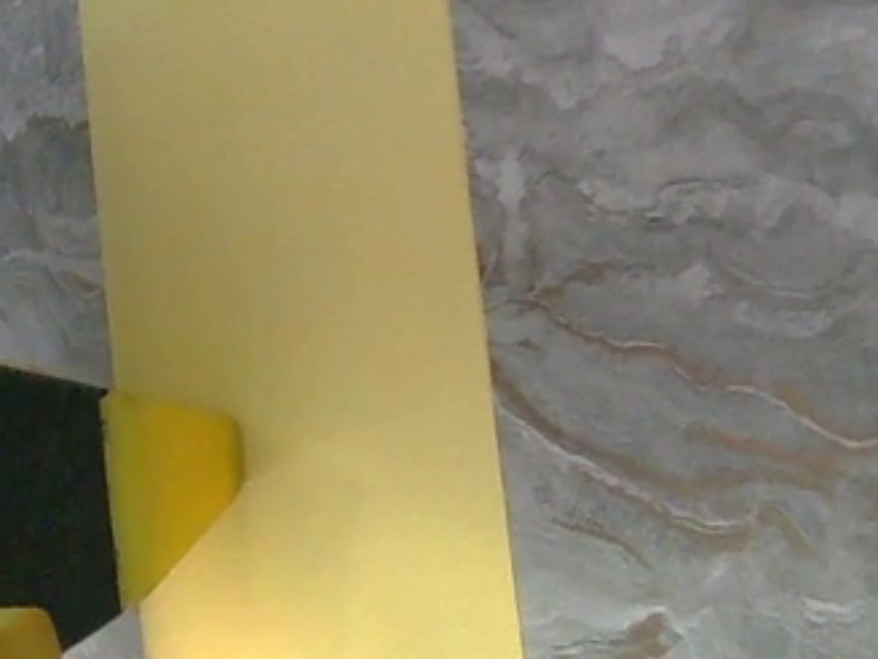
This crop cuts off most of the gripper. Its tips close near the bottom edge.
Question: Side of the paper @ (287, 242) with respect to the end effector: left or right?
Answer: left

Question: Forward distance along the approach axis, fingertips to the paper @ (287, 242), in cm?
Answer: 11.5

